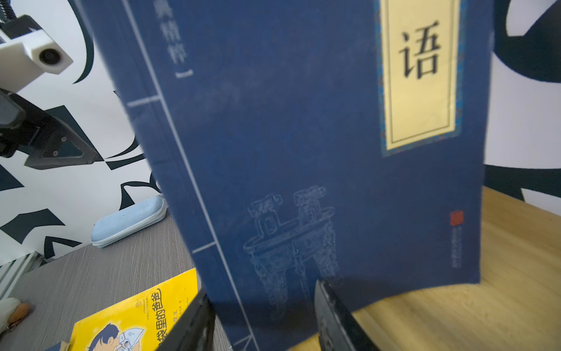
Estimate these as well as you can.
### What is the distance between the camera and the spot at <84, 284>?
41.1 cm.

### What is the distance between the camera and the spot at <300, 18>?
6.5 cm.

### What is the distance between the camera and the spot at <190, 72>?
6.1 cm.

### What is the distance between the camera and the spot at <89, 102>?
44.9 cm.

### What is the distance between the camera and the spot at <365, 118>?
7.9 cm.

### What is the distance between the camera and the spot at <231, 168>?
7.1 cm.

